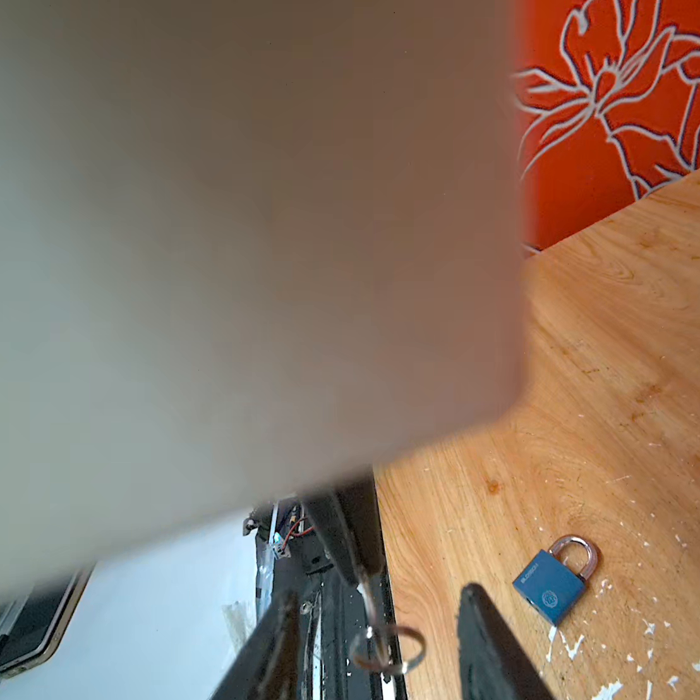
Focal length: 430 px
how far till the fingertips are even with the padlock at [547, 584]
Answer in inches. The padlock at [547, 584] is 5.7 inches ahead.
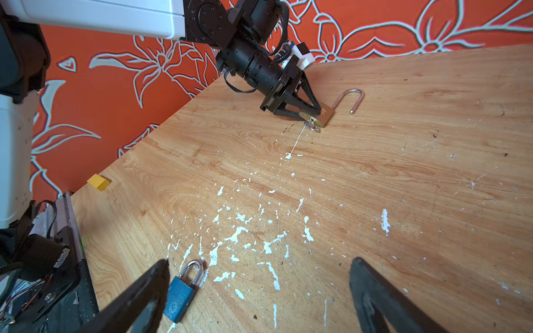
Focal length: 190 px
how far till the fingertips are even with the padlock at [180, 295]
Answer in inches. The padlock at [180, 295] is 2.9 inches ahead.
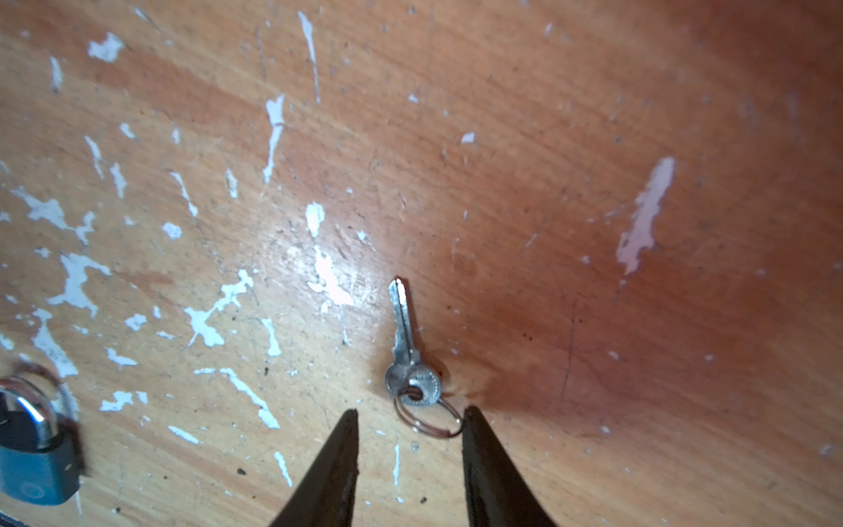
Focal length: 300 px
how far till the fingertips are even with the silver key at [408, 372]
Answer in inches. The silver key at [408, 372] is 0.4 inches ahead.
